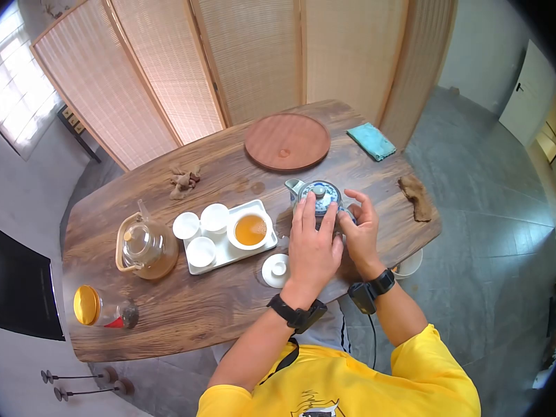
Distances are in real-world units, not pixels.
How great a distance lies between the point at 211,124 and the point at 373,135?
849 mm

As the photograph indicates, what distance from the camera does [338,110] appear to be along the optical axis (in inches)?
26.76

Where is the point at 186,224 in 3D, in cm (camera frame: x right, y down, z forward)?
(-19.9, 3.3, 43.8)

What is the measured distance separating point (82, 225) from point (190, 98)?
81.5 cm

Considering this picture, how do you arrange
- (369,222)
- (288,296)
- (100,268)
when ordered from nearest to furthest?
(288,296)
(369,222)
(100,268)

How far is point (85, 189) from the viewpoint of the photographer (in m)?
1.559

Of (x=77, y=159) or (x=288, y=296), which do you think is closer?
(x=288, y=296)

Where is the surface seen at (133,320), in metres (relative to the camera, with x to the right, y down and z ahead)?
(-0.335, 0.263, 0.363)

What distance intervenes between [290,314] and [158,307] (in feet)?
1.039

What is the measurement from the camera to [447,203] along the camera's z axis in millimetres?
1215

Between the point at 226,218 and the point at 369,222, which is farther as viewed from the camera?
the point at 226,218

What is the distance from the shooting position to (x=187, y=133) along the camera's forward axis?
1.245 metres

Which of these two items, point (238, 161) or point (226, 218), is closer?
point (226, 218)

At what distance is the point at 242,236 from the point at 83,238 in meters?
0.584

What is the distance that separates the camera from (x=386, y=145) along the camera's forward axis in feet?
1.910

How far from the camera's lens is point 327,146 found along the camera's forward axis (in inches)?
22.92

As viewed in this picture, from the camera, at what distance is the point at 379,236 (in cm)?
45.9

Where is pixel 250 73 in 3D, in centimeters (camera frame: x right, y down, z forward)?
(-11.9, -66.0, 88.9)

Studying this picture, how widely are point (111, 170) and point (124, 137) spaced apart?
34.67 inches

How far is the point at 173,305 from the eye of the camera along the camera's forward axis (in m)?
0.404

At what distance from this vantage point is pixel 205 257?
16.16 inches

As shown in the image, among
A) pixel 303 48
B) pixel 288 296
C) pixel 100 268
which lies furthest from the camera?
pixel 303 48

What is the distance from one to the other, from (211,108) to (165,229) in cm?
78.6
